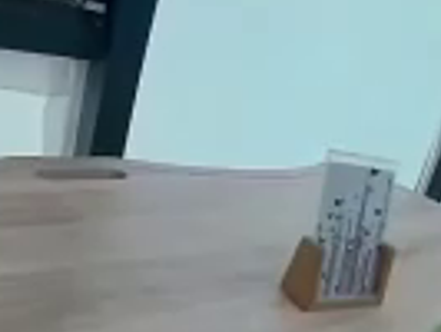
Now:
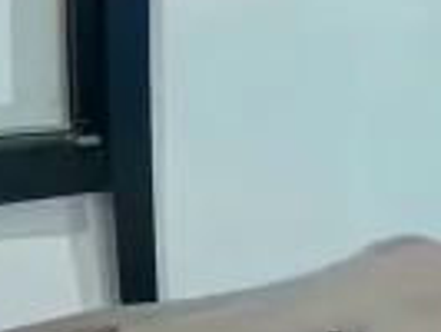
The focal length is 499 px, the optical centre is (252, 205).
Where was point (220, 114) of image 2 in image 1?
[205, 20]
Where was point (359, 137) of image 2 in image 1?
[311, 77]
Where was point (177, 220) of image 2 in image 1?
[144, 110]
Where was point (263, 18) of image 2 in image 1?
out of view
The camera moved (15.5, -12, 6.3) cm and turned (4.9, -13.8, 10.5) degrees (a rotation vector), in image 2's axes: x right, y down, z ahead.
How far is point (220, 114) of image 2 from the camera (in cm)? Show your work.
Match in image 1: (205, 20)
Lens distortion: too large to triangulate
Estimated depth ≈ 100.4 cm
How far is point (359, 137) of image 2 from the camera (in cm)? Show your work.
Match in image 1: (311, 77)
Lens distortion: small
Without the rotation = (311, 77) rotated by (-4.9, 13.8, -10.5) degrees = (414, 96)
Disparity in x = 414 − 359 = 55 px
Pixels from centre = 414 − 252 = 162 px
Depth = (focal length × move right − pixels from centre × move ahead) / disparity = (499 × 15.5 − 162 × 6.3) / 55 = (7734.5 − 1020.6) / 55 = 6713.9 / 55 = 122.1 cm
